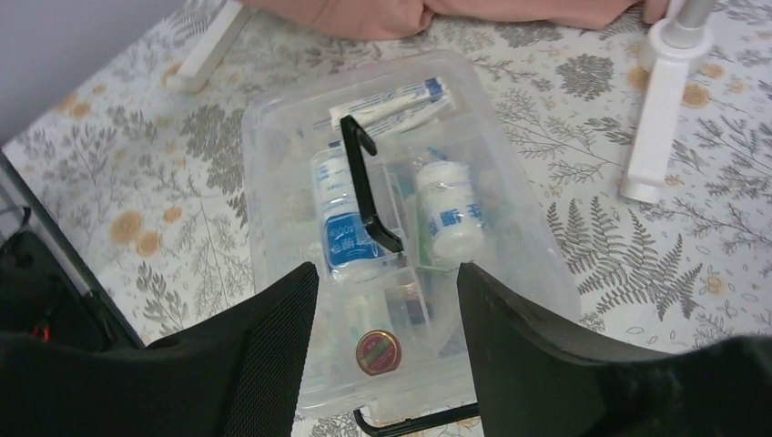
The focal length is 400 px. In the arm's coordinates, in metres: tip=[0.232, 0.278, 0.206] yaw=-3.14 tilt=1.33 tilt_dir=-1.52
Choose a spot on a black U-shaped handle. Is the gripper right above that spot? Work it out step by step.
Black U-shaped handle: at (358, 141)
Going straight down, the gripper lands at: (412, 313)
Offset right in the picture ≈ -0.023 m
Offset up in the picture ≈ 0.086 m
Picture right, in the arm's axes = (cos(yaw), sin(yaw)) = (cos(-3.14), sin(-3.14)) = (-1.000, -0.002)
Picture up, in the arm's axes = (-sin(yaw), cos(yaw)) = (0.002, -1.000)
Move = offset right × picture right + offset up × picture up = -0.023 × (-1.000, -0.002) + 0.086 × (0.002, -1.000) = (0.023, -0.086) m
Goal = tip + move = (0.232, 0.278) + (0.023, -0.086) = (0.255, 0.192) m
Distance to move = √(0.023² + (-0.086)²) = 0.089 m
Lined up (within 0.02 m)? 0.089 ≥ 0.02, so no
